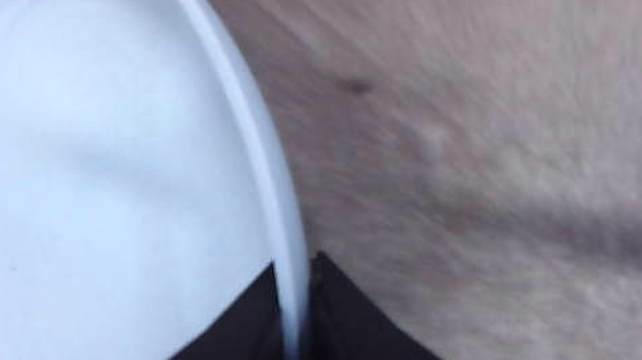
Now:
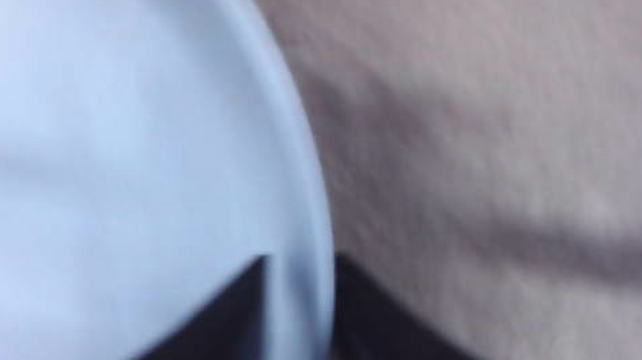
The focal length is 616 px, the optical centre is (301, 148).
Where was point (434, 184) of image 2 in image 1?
[518, 224]
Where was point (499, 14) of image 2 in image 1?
[565, 77]
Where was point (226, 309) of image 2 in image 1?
on the gripper
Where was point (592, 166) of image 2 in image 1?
out of view
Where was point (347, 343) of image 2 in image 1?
on the gripper
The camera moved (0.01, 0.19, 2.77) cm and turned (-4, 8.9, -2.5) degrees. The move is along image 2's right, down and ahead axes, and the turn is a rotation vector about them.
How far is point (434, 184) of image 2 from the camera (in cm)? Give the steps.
Match in image 1: (518, 224)
Lens distortion: small
Without the rotation = (518, 224) rotated by (4, -8.9, 2.5) degrees = (412, 185)
Shift in x = 412 - 434 = -22 px
Pixels from centre = 412 - 301 = 111 px
Depth = (focal length × move right - pixels from centre × move ahead) / shift = (616 × 0.01 - 111 × 2.77) / (-22) = (6.16 - 307.47) / (-22) = -301.31 / (-22) = 13.7 cm
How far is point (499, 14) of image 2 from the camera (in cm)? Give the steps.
Match in image 1: (565, 77)
Lens distortion: small
Without the rotation = (565, 77) rotated by (4, -8.9, 2.5) degrees = (464, 47)
Shift in x = 464 - 499 = -35 px
Pixels from centre = 464 - 301 = 163 px
Depth = (focal length × move right - pixels from centre × move ahead) / shift = (616 × 0.01 - 163 × 2.77) / (-35) = (6.16 - 451.51) / (-35) = -445.35 / (-35) = 12.7 cm
